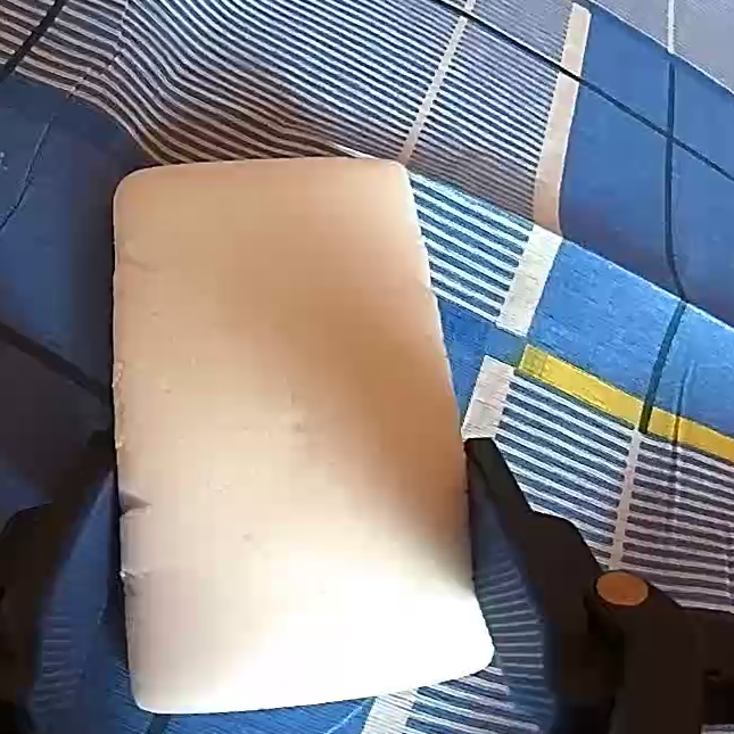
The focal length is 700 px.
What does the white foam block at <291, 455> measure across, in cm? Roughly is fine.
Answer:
5 cm
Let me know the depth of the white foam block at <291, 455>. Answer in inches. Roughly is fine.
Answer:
4 in
